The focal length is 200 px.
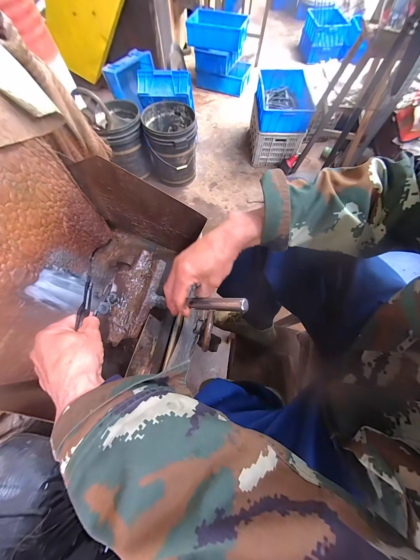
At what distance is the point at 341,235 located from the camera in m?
0.271

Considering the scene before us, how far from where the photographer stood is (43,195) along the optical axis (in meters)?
0.382

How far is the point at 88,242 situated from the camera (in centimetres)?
52.0

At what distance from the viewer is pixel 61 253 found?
16.99 inches

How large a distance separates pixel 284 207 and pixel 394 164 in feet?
0.457

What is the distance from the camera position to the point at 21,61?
337 mm

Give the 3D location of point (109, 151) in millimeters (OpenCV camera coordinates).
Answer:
(-296, -379, 593)

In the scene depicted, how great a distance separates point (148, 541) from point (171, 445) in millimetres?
49

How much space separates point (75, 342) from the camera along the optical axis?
229 millimetres

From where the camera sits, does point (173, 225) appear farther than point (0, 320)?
Yes

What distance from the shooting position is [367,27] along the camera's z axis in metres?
1.156

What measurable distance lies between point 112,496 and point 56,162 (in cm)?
50.8

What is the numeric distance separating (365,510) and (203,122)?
266.7 centimetres

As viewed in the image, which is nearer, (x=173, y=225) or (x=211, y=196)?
(x=173, y=225)

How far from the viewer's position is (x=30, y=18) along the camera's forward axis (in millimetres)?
1075

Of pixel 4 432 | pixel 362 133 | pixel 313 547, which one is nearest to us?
pixel 313 547

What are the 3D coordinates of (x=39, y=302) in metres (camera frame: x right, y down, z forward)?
(-0.319, 0.043, 0.376)

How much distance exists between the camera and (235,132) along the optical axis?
2.076 metres

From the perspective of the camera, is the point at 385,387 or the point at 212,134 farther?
the point at 212,134

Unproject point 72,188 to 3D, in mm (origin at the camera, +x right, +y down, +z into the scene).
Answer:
(-296, -197, 434)

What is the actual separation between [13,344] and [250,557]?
0.444 m

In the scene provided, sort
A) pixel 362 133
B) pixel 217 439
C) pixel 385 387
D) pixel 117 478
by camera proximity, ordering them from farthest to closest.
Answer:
pixel 362 133 → pixel 385 387 → pixel 217 439 → pixel 117 478

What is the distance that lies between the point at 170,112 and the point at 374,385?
1947 millimetres
